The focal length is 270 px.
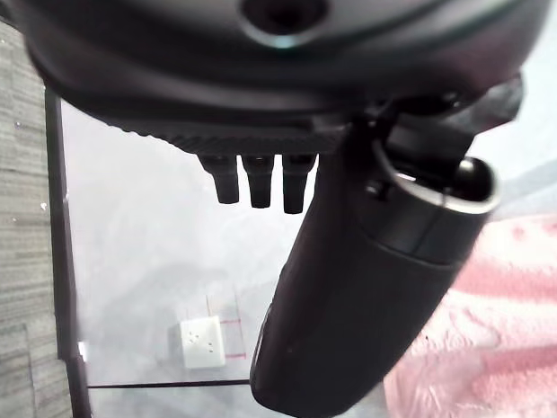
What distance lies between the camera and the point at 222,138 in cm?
7.0

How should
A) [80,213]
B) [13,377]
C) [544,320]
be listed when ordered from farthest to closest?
[80,213], [13,377], [544,320]

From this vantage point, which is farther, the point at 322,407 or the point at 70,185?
the point at 70,185

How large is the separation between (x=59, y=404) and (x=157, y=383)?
22.8 centimetres

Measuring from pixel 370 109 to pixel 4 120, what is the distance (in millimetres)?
865

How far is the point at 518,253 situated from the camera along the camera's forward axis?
302mm

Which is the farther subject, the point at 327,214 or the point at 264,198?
the point at 264,198

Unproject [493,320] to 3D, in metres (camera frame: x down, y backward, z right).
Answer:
(0.126, -0.303, 0.243)

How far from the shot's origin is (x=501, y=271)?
0.304 metres

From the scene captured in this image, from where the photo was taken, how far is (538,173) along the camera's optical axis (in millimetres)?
343

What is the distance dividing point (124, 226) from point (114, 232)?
0.104 feet

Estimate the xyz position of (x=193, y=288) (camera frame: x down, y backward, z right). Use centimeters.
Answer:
(15.3, -52.0, -16.5)

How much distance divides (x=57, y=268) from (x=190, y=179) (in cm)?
39.6

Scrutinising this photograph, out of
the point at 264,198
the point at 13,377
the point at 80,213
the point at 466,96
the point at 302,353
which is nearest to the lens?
the point at 466,96

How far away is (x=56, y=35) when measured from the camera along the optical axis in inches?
1.80

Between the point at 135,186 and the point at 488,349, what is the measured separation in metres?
0.657

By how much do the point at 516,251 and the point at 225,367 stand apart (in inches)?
18.47

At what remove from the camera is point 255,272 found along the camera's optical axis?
475 millimetres

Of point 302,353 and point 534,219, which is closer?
point 302,353

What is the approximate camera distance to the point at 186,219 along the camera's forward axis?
53.7 centimetres

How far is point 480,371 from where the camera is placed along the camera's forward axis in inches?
12.06

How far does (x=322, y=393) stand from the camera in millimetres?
82

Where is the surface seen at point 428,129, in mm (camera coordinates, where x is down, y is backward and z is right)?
(-15, -51, 28)
